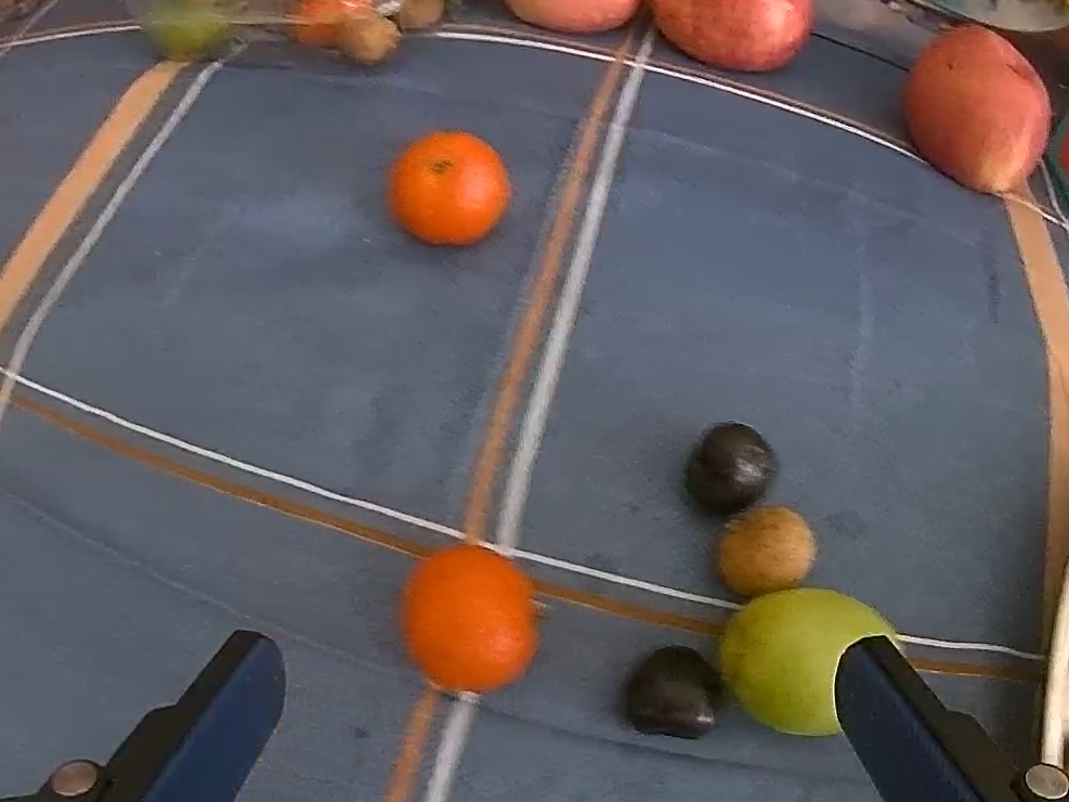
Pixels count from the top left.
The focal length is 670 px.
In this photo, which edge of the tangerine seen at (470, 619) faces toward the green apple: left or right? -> Right.
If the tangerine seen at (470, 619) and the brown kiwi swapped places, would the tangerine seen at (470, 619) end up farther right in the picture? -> Yes.
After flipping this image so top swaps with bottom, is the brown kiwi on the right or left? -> Right.
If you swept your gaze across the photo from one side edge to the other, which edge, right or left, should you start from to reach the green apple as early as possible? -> Right.
